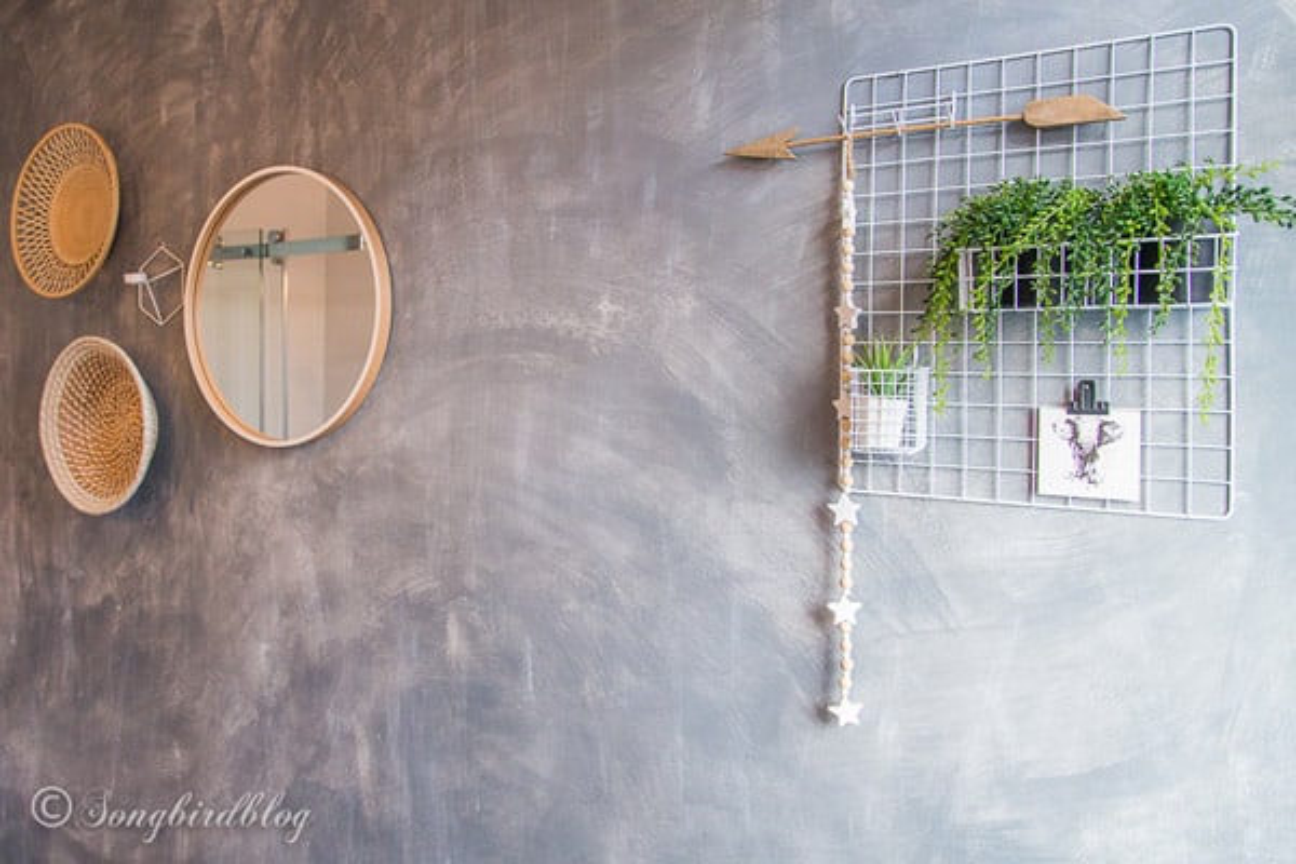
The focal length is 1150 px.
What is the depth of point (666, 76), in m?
1.858
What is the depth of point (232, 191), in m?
2.253
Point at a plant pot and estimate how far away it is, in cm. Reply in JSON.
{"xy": [1014, 284], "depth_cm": 152.4}
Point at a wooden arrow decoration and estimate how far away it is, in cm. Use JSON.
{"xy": [1029, 115], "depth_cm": 157.2}
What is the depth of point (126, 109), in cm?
248.9
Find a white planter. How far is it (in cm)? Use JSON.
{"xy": [891, 411], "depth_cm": 160.0}
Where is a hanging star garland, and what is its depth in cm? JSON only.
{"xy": [845, 459], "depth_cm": 170.6}
